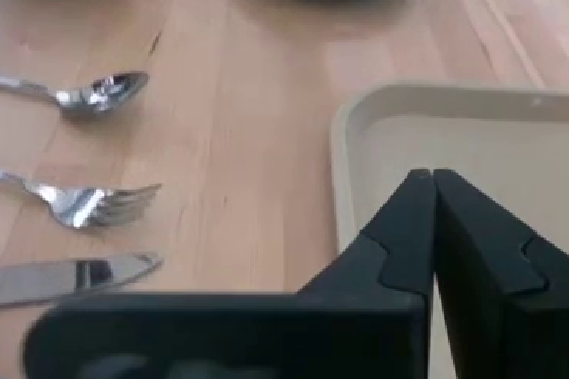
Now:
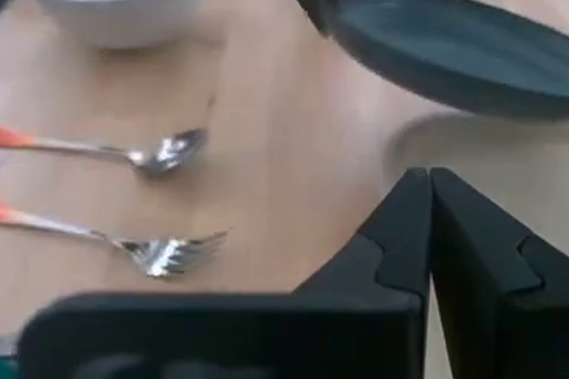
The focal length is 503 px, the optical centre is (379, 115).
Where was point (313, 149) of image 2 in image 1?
[261, 105]
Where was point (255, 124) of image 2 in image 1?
[201, 74]
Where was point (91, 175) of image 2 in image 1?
[9, 113]
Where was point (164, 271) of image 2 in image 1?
[86, 223]
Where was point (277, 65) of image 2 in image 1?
[229, 14]
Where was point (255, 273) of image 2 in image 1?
[189, 230]
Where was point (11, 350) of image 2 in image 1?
out of view
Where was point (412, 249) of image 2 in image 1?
on the gripper
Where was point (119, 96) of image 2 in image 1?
[48, 30]
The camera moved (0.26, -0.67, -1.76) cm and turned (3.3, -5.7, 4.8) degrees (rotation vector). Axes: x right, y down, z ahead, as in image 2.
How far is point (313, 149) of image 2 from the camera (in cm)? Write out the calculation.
Same point in image 1: (261, 105)
Lens distortion: small
With the camera's turn undone = (261, 105) rotated by (-3.3, 5.7, -4.8) degrees = (313, 142)
Disparity in y = 142 - 149 = -7 px, too small to triangulate
Estimated depth ≈ 38.9 cm
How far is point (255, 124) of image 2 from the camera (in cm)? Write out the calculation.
Same point in image 1: (201, 74)
Lens distortion: small
With the camera's turn undone = (201, 74) rotated by (-3.3, 5.7, -4.8) degrees = (254, 116)
Disparity in y = 116 - 124 = -8 px, too small to triangulate
Estimated depth ≈ 40.7 cm
